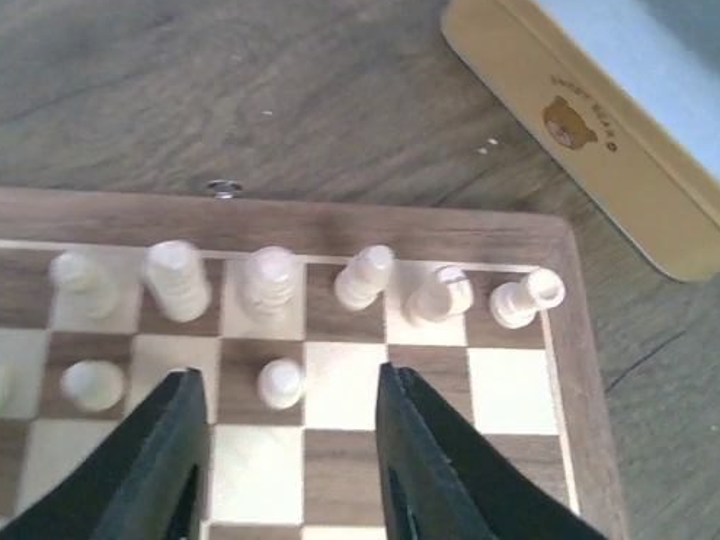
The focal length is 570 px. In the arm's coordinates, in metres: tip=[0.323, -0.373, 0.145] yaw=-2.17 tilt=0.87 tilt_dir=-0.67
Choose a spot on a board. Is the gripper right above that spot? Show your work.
Board: at (35, 208)
Going straight down, the gripper lands at: (265, 431)
Error right in the image ≈ -0.090 m
Error up in the image ≈ 0.080 m
Image right, in the arm's axes = (cos(yaw), sin(yaw)) = (cos(-2.17), sin(-2.17)) = (-0.564, -0.826)
Image up, in the arm's axes = (-sin(yaw), cos(yaw)) = (0.826, -0.564)
Move = error right × image right + error up × image up = -0.090 × (-0.564, -0.826) + 0.080 × (0.826, -0.564) = (0.117, 0.029) m
New position = tip + move = (0.323, -0.373) + (0.117, 0.029) = (0.440, -0.344) m
Distance to move = √(0.117² + 0.029²) = 0.121 m
Lined up (within 0.02 m)? 0.121 ≥ 0.02, so no
